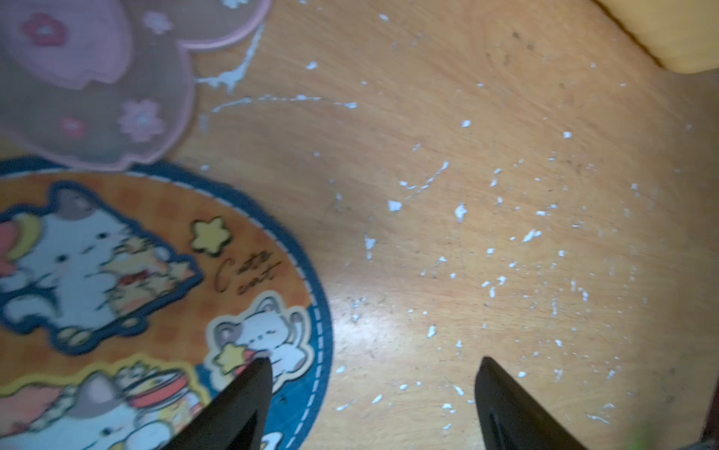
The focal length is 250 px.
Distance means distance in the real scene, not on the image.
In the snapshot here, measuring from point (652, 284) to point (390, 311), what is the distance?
342mm

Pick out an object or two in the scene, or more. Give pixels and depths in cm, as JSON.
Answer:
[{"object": "cat coaster", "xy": [117, 273], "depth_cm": 10.5}, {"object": "pink blossom coaster", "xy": [97, 78], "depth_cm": 9.6}, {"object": "table", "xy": [505, 194], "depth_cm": 18.3}]

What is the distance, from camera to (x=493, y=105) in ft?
0.553

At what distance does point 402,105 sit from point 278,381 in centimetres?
15.8

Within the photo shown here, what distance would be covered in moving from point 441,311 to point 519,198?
9.9 cm

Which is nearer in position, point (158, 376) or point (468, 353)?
point (158, 376)

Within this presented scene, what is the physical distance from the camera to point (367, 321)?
0.501 ft

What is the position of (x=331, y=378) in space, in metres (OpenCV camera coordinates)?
(-0.018, 0.085, 0.148)

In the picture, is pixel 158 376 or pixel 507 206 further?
pixel 507 206

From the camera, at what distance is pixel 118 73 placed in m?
0.098

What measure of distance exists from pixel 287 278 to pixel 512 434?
0.105 meters

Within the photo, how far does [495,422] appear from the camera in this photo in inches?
3.16

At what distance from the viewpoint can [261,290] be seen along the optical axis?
12.6 centimetres

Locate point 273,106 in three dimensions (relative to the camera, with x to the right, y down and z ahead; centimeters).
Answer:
(-4.2, -5.2, 12.0)

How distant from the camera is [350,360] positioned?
0.497ft

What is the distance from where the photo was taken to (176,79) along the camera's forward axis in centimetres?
10.5

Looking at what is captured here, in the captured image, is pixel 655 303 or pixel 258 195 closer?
pixel 258 195

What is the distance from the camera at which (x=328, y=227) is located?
13.7cm
